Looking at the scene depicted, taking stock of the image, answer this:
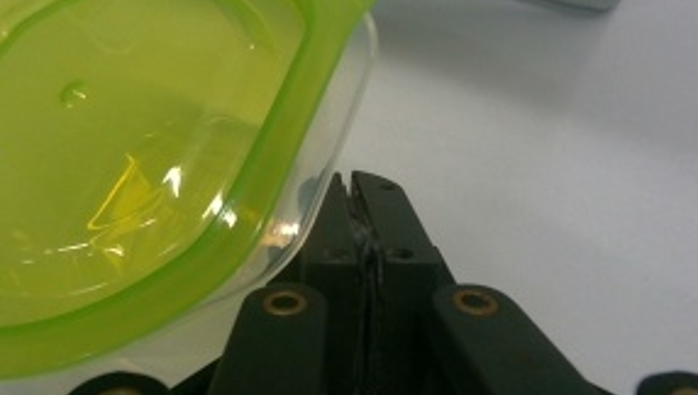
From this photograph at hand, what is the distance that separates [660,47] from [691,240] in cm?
6.2

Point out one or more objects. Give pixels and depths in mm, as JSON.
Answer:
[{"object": "lime-green lid", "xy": [89, 140], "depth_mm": 166}]

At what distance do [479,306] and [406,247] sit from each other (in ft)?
0.048

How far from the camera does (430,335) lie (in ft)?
0.241

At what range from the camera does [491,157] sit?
0.510ft

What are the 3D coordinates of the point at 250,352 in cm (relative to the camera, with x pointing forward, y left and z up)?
(6.1, 1.2, -1.8)

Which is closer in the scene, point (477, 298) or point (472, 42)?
point (477, 298)

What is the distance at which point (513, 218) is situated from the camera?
5.79 inches

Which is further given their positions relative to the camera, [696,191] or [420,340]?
[696,191]

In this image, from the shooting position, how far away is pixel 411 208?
0.313 ft

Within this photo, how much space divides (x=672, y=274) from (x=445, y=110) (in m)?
0.072

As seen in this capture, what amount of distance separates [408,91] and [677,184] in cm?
7.7

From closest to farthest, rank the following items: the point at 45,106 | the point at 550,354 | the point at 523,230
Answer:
the point at 550,354, the point at 523,230, the point at 45,106

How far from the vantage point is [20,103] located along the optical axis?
17.4cm

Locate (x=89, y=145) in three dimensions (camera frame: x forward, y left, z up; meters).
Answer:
(0.166, 0.085, 0.017)

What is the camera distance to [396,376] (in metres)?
0.080

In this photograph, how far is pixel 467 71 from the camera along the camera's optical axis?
0.553 ft

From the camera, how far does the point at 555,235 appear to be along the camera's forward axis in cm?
14.4
